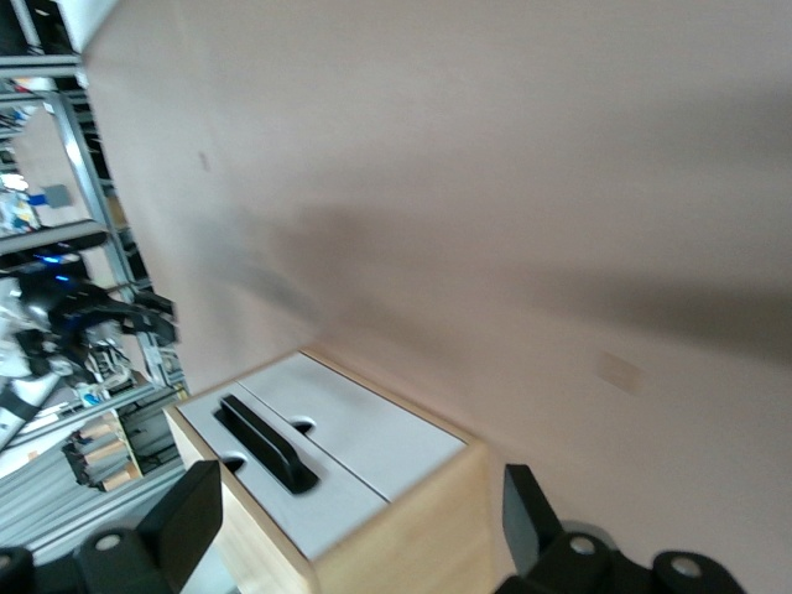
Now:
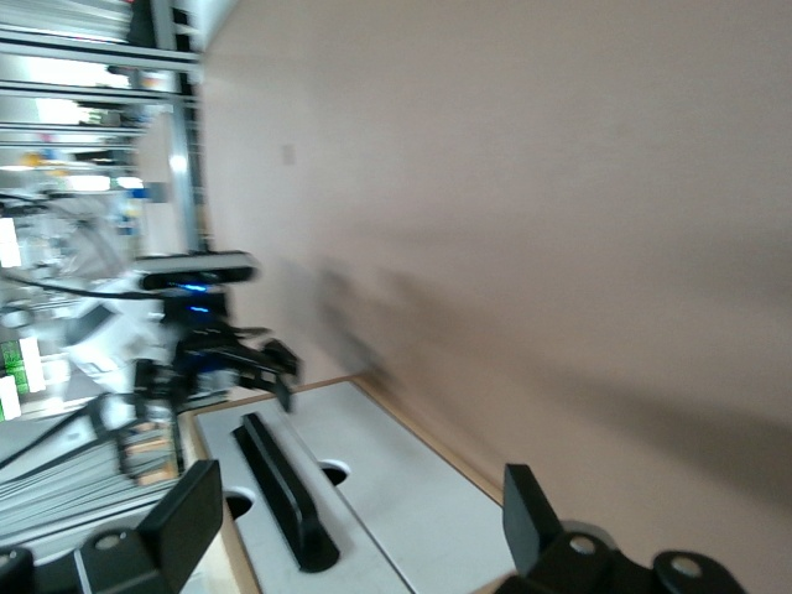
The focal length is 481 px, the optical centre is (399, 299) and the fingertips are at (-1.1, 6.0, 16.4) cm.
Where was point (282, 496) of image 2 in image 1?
[268, 450]
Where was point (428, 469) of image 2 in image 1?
[375, 408]
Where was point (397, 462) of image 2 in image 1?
[351, 407]
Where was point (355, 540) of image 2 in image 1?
[328, 467]
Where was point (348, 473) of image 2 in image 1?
[312, 424]
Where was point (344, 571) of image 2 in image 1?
[325, 489]
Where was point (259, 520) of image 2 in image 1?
[254, 471]
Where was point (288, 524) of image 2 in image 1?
[277, 468]
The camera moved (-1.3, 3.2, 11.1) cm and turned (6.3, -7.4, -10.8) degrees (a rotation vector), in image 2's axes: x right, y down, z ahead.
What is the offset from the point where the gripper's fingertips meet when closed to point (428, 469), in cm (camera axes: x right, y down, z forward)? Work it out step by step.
Same point in image 1: (375, 408)
Lens distortion: small, but the point shifts too little to triangulate reliably
Estimated depth ~ 41.0 cm
Right of the camera = (x - centre x) * depth / focal length = (428 - 399) * 41.0 / 481 = 2.5 cm
Down from the camera = (y - centre y) * depth / focal length = (469 - 299) * 41.0 / 481 = 14.5 cm
Offset = (right, down, depth) - fingertips = (2.5, 14.5, 41.0) - (-1.1, 6.0, 16.4) = (3.6, 8.5, 24.6) cm
Between the fingers? no
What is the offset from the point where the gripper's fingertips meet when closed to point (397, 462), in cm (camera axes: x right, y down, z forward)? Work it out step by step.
Same point in image 1: (351, 407)
Lens distortion: small, but the point shifts too little to triangulate reliably
Estimated depth ~ 42.0 cm
Right of the camera = (x - centre x) * depth / focal length = (397 - 399) * 42.0 / 481 = -0.2 cm
Down from the camera = (y - centre y) * depth / focal length = (462 - 299) * 42.0 / 481 = 14.2 cm
Offset = (right, down, depth) - fingertips = (-0.2, 14.2, 42.0) - (-1.1, 6.0, 16.4) = (0.9, 8.2, 25.6) cm
Between the fingers? no
